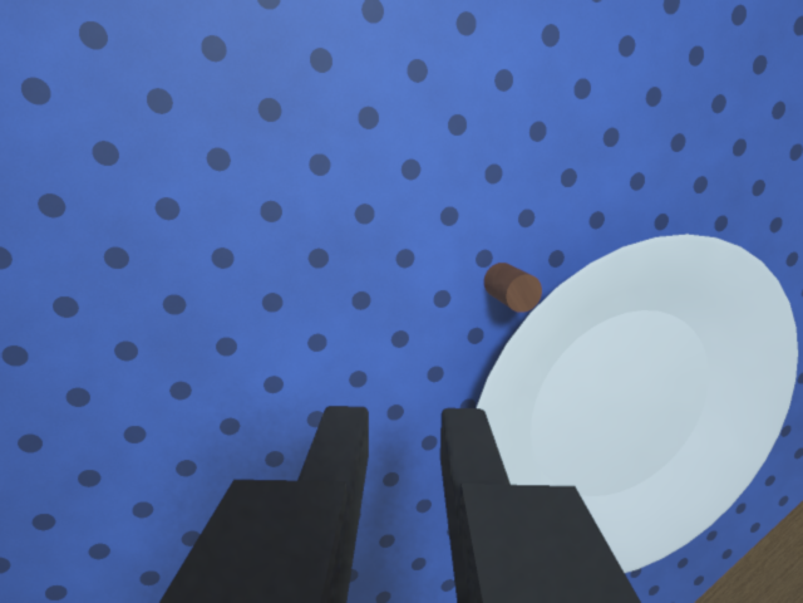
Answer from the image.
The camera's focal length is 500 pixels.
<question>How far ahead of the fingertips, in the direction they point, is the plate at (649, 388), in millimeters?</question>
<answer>144 mm</answer>
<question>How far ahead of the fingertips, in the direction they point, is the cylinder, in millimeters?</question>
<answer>86 mm</answer>
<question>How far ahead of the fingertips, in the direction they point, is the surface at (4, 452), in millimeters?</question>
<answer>54 mm</answer>
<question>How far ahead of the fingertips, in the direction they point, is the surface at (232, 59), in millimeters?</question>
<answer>69 mm</answer>
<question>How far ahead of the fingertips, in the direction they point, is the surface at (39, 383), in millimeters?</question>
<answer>56 mm</answer>
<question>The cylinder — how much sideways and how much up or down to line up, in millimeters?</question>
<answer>Right 49 mm, up 30 mm</answer>
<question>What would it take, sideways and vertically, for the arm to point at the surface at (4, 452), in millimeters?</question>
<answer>Left 174 mm, down 38 mm</answer>
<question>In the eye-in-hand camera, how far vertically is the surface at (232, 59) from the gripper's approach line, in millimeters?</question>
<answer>Up 123 mm</answer>
